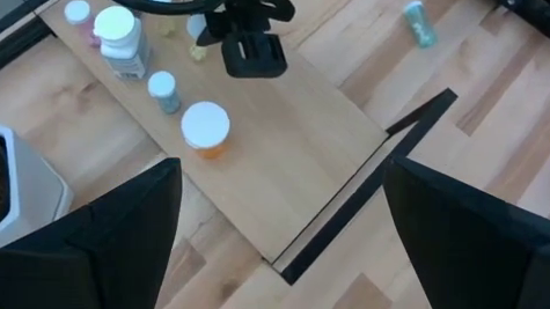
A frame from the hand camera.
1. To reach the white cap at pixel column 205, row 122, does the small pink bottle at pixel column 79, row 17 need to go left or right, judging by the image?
right
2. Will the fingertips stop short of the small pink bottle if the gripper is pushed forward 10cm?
yes
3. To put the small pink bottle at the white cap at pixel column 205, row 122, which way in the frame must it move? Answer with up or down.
down
